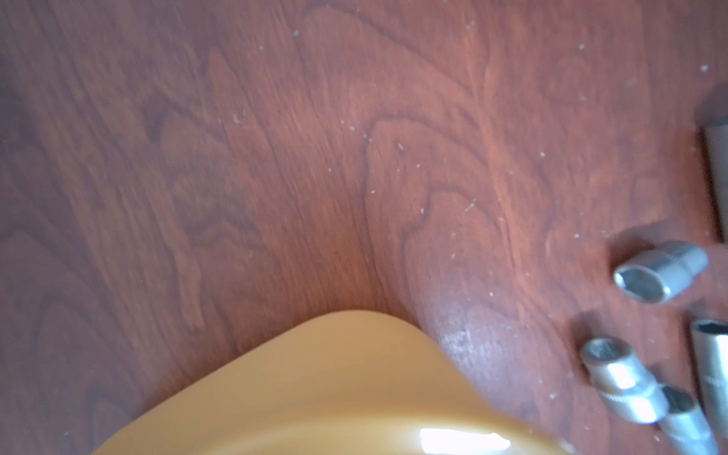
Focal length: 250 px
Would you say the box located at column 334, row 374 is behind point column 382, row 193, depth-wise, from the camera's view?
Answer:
No
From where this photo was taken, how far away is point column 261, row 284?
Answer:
96 mm
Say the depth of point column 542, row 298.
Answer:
103 mm
